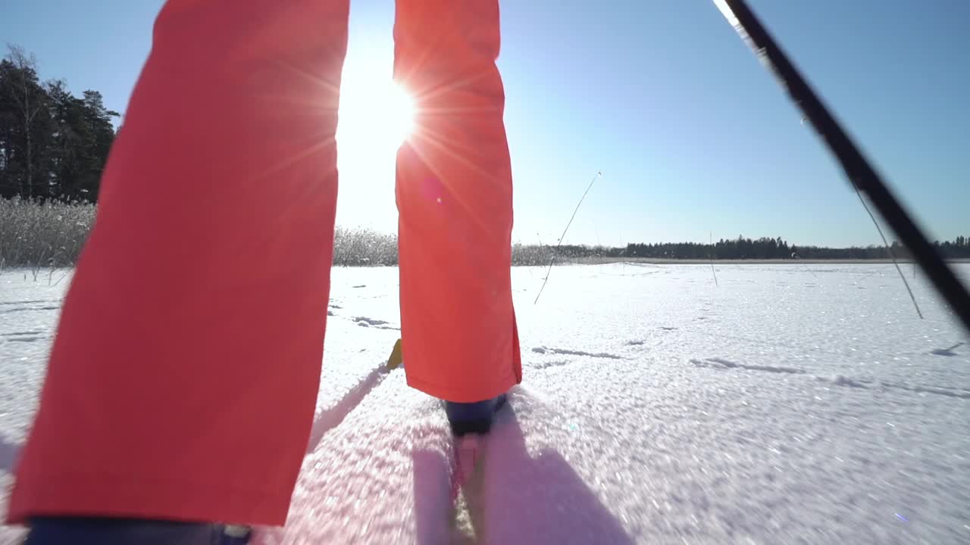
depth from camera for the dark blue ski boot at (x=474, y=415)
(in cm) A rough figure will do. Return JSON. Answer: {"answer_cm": 71}
